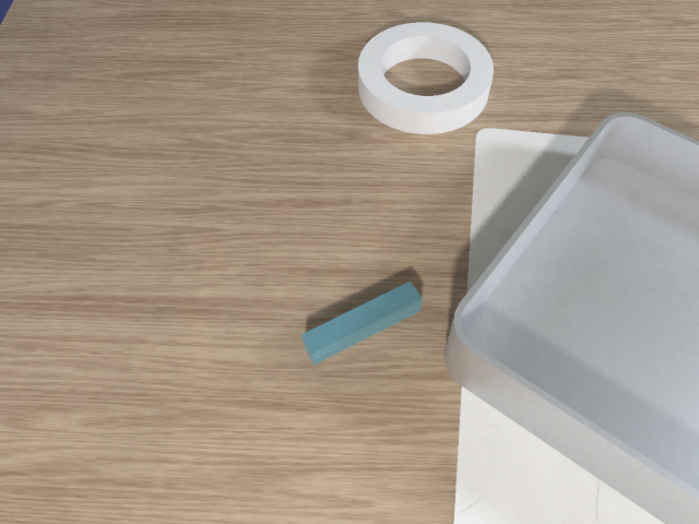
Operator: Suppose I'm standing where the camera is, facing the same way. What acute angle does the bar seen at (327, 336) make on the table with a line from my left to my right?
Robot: 29°
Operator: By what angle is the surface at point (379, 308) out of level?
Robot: 0°
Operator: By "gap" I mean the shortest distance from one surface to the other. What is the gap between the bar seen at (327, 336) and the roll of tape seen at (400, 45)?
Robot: 15.5 cm
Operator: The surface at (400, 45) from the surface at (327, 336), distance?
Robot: 29.1 cm
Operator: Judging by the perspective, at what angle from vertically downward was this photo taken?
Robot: 33°
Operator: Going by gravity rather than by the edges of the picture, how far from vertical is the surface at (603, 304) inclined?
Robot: 90°
